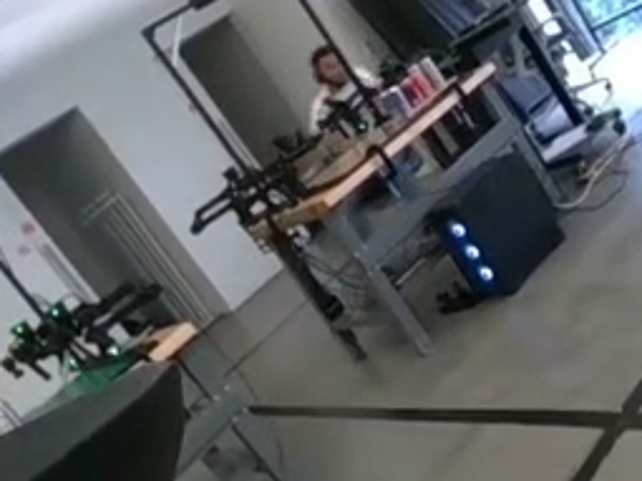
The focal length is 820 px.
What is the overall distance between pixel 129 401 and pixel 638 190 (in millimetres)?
3911

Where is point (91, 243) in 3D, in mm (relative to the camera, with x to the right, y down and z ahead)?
(-1357, 17, 5033)

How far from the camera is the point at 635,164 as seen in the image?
4005mm

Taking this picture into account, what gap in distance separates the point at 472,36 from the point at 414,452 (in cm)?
190.3

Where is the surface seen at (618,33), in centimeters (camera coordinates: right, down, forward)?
(157.0, -109.0, 418.3)

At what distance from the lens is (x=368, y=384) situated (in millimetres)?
3590

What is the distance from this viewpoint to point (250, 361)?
16.459 feet

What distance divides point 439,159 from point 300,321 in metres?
1.789

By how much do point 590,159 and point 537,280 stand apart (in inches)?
36.43

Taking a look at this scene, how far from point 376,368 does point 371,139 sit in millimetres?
1049

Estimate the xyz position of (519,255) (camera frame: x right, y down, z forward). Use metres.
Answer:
(0.872, 0.066, 3.493)

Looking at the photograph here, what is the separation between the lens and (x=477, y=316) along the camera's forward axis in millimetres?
3525

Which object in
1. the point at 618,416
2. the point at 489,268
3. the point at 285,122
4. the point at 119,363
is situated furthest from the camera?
the point at 285,122

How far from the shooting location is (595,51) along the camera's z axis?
13.738 ft

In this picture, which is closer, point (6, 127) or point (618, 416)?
point (618, 416)

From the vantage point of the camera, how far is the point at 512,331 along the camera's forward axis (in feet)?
10.418

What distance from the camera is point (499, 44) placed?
3.833 m

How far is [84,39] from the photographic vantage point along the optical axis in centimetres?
503.6

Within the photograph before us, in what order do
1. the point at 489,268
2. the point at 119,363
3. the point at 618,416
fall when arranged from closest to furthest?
the point at 618,416 < the point at 119,363 < the point at 489,268

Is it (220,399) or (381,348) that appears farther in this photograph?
(381,348)

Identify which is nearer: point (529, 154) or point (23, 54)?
point (529, 154)

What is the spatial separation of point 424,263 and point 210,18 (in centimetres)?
192.4

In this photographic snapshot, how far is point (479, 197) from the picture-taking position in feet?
11.361
